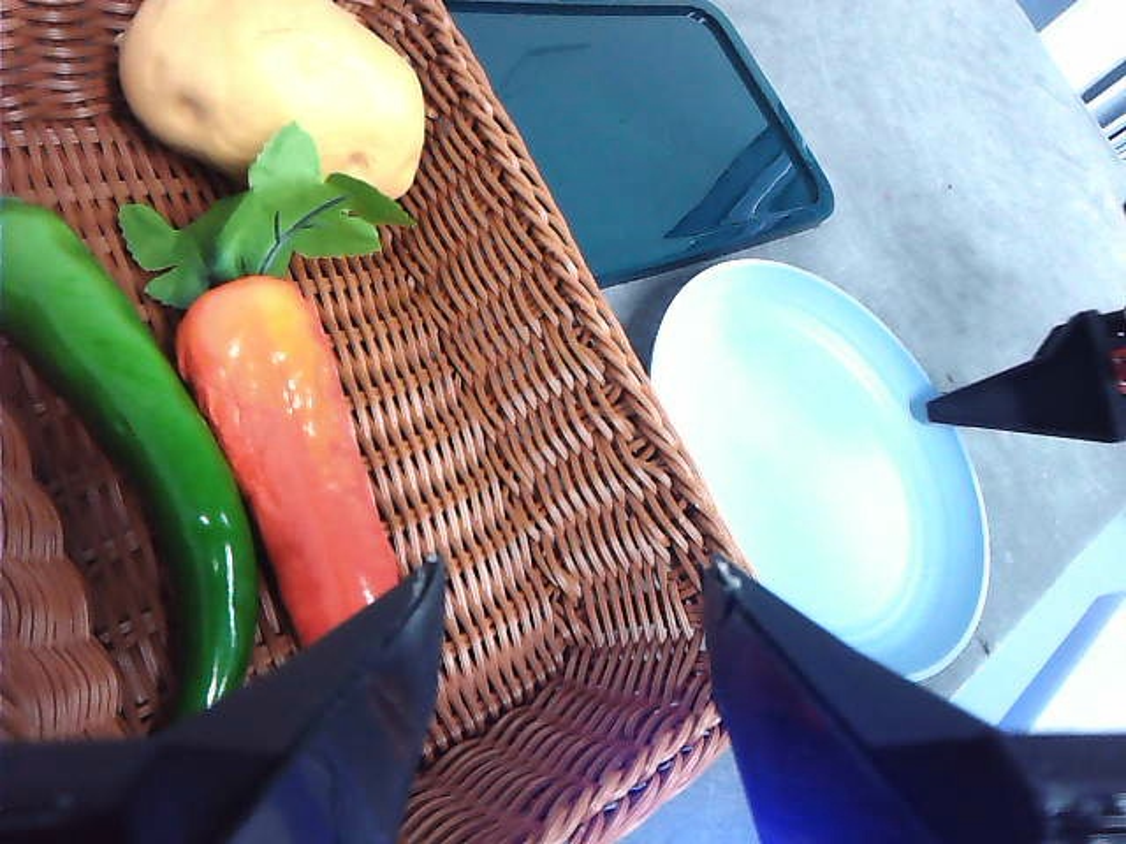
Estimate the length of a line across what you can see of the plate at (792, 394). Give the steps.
Actual span: about 20.8 cm
Opposite edges: (727, 263), (943, 666)
Span in the image = sqrt((943 - 727)^2 + (666 - 263)^2) = 457 px
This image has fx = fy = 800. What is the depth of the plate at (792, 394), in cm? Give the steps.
Distance = focal length * actual span / span in the image = 800 * 20.8 / 457 = 36.4 cm
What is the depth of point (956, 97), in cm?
66.4
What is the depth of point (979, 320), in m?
0.531
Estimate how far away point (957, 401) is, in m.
0.417
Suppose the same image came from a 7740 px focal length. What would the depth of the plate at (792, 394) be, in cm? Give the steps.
Distance = focal length * actual span / span in the image = 7740 * 20.8 / 457 = 352.3 cm
